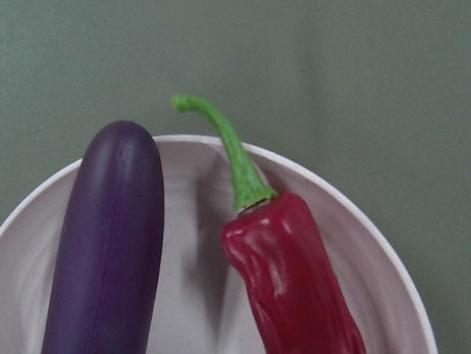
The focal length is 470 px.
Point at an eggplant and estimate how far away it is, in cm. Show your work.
Pixel: (105, 283)
Endpoints: (52, 285), (154, 302)
Apparent span = √((154 − 52)² + (302 − 285)²) = 103 px
True span ≈ 3.7 cm
Distance = focal length × true span / apparent span = 470 × 3.7 / 103 = 16.9 cm
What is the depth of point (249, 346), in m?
0.20
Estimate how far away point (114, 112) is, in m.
0.23
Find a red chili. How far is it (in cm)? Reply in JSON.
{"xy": [272, 243], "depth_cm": 16.7}
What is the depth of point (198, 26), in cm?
21.8
